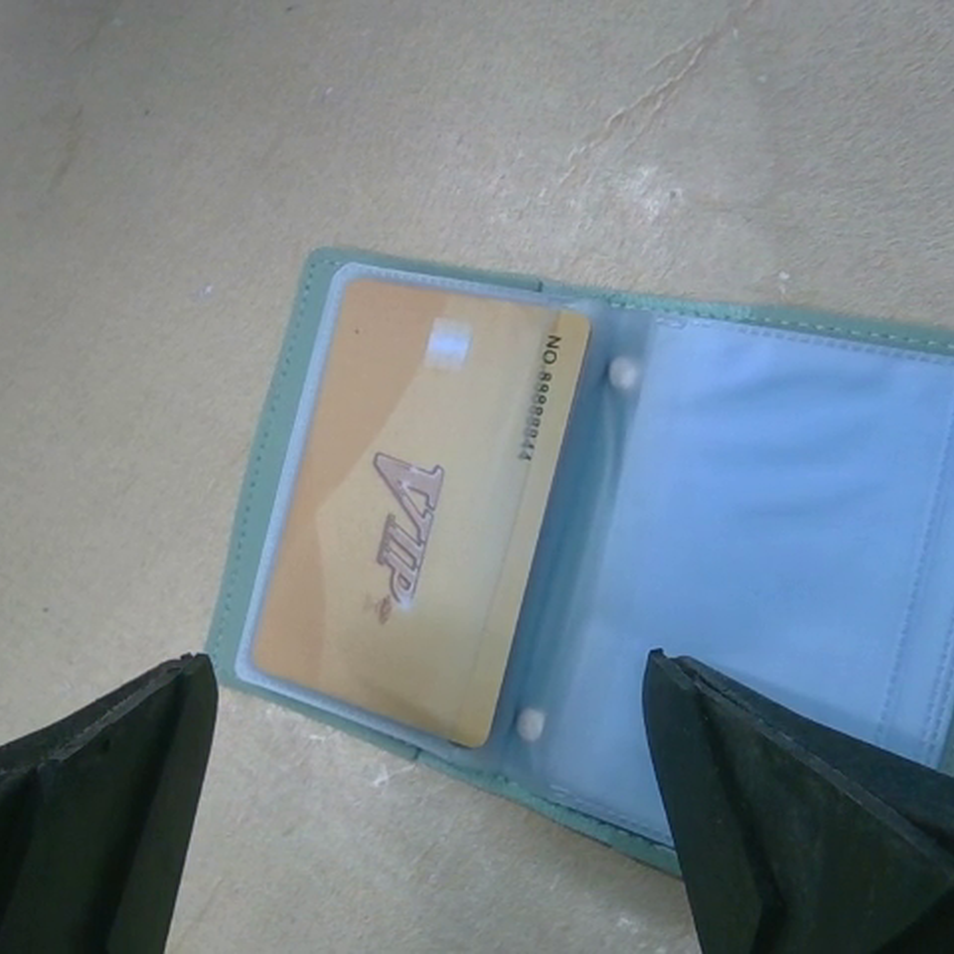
Suppose the card holder at (819, 497) and a cup placed at the exact middle of the image trade positions. Which way does the cup travel, right or left?
Right
With the camera held level facing south, which way from centre lies the card holder at (819, 497), west or east?
West
